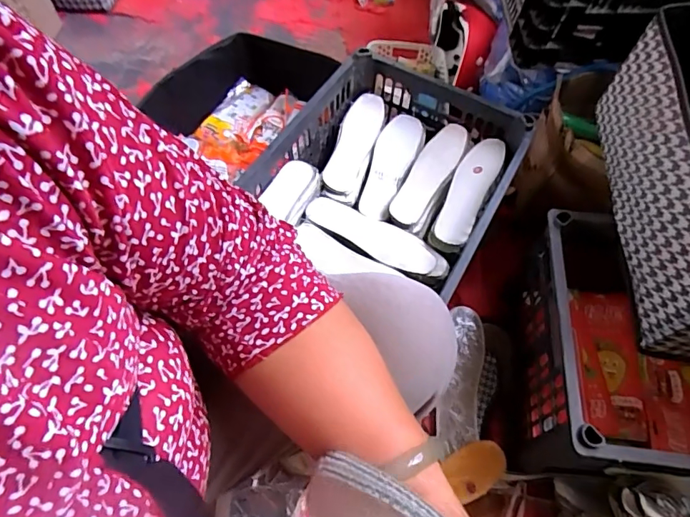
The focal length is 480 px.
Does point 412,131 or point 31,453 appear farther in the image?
point 412,131

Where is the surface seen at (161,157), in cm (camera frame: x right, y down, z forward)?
(-9.9, -5.4, 25.9)

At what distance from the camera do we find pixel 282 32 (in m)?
1.375

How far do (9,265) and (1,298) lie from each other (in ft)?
0.043

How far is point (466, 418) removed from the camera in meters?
0.760

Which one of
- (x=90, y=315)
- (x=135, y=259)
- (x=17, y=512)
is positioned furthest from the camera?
(x=135, y=259)

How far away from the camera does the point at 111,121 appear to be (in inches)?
9.13

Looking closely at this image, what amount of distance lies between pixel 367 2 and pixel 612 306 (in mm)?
1093

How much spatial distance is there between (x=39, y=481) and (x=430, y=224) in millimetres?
670

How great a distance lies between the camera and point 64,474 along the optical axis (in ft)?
0.661

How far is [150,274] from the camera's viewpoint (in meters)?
0.265

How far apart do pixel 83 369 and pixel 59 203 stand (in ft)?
0.245

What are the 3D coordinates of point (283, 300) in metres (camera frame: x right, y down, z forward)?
(-0.043, 0.029, 0.333)

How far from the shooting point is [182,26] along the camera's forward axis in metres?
1.388

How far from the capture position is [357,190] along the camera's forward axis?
0.818 metres

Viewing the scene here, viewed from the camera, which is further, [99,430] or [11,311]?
[99,430]

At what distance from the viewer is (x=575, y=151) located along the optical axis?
2.466 feet

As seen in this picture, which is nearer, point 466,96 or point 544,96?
point 466,96

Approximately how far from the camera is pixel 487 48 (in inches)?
39.89

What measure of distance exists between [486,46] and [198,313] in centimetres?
93.9

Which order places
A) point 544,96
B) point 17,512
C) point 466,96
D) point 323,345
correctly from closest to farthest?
point 17,512 < point 323,345 < point 466,96 < point 544,96

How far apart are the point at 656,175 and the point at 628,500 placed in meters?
0.406

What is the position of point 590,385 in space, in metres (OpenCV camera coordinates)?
(0.394, 0.204, 0.757)
